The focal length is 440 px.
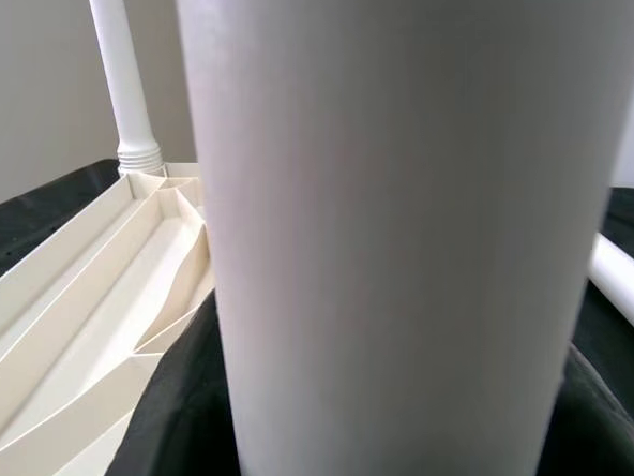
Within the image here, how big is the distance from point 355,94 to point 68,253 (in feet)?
1.121

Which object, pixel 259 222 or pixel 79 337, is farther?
pixel 79 337

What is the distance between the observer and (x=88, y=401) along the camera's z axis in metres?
0.199

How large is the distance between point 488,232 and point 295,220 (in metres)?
0.022

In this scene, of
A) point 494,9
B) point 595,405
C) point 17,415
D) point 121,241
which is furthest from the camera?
point 121,241

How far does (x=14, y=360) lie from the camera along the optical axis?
215mm

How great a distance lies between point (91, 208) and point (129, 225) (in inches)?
1.72

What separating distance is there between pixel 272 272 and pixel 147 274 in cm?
29.4

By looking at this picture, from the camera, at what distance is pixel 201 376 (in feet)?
0.214

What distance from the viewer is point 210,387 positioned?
0.064 metres

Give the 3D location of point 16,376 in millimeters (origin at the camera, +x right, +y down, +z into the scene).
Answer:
(-146, 67, 212)

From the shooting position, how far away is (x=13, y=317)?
258 mm

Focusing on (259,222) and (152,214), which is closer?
(259,222)

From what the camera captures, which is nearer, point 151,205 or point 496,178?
point 496,178

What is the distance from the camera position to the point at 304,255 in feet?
0.171

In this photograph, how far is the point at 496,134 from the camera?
4.5cm

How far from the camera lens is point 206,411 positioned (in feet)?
0.204

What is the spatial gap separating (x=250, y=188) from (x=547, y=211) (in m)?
0.034

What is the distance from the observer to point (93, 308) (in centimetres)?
28.1

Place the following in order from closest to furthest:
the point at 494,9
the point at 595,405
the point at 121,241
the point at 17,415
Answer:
the point at 494,9 < the point at 595,405 < the point at 17,415 < the point at 121,241

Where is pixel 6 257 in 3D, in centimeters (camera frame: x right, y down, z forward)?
(-23.3, 1.5, 32.6)

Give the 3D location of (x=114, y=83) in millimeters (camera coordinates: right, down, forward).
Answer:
(-208, -159, 440)
